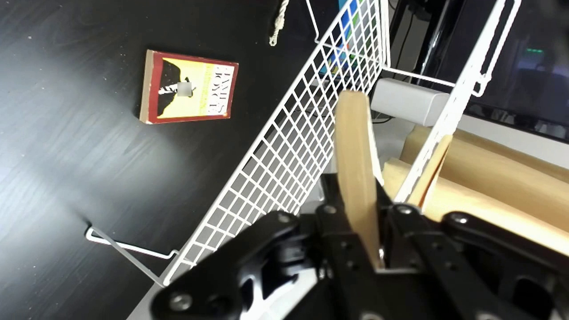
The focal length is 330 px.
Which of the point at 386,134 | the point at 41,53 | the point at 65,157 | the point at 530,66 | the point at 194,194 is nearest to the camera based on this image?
the point at 41,53

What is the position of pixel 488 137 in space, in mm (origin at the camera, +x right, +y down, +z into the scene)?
(649, -75, 1049)

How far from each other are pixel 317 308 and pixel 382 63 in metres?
0.686

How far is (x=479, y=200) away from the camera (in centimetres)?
69.9

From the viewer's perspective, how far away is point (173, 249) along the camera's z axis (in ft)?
2.227

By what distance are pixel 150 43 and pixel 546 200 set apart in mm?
846

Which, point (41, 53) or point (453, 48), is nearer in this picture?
point (41, 53)

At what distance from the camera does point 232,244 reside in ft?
0.343

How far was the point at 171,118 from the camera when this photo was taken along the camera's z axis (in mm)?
525

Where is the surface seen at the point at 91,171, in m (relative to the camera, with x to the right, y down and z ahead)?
(-0.277, 0.015, 0.460)

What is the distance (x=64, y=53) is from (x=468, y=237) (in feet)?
1.444

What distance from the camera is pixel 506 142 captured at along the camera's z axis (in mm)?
1022

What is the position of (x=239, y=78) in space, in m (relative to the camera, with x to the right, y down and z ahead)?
(-0.094, -0.162, 0.641)

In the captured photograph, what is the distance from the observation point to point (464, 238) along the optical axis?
0.111m

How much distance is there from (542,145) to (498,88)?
0.215m

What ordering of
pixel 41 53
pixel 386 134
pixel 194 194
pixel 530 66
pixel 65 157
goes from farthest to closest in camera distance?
1. pixel 386 134
2. pixel 530 66
3. pixel 194 194
4. pixel 65 157
5. pixel 41 53

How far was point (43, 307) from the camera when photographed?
48.9 cm

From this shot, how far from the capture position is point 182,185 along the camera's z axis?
624mm

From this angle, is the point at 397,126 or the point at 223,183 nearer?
the point at 223,183

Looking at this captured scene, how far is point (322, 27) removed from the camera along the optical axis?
817 mm

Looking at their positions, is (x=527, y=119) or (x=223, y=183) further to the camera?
(x=527, y=119)

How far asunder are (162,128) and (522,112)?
1045 mm

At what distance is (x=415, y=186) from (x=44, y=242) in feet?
1.636
